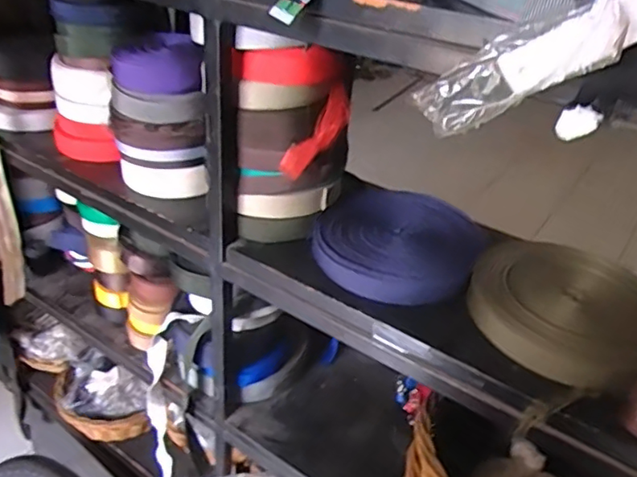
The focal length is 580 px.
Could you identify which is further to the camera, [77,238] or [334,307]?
[77,238]

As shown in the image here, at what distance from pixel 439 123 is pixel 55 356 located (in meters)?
0.89

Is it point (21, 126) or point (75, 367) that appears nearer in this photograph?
point (21, 126)

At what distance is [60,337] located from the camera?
100.5 cm

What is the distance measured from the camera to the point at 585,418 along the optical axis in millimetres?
449

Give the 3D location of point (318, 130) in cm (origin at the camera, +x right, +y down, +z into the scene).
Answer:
(-0.1, -10.4, 56.1)

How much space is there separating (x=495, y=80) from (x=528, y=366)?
25.8cm

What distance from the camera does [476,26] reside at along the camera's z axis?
1.240 ft

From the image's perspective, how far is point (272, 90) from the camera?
54.1 centimetres

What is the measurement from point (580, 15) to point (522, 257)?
30.1cm

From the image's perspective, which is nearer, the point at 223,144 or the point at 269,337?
the point at 223,144

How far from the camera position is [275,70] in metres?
0.54

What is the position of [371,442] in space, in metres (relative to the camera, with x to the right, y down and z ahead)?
(0.067, 0.257, 0.737)

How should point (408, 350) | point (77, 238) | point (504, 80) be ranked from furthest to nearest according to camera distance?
1. point (77, 238)
2. point (408, 350)
3. point (504, 80)

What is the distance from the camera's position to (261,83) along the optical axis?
1.764 feet

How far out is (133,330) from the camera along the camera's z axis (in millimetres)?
835

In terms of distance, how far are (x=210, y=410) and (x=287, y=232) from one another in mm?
307

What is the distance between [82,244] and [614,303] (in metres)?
0.75

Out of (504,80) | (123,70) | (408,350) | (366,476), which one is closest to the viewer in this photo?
(504,80)

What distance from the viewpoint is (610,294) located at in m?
0.53

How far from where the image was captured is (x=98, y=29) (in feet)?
2.31

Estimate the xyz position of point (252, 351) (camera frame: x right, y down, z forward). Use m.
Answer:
(-0.085, 0.146, 0.748)

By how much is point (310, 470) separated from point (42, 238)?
1.857 feet
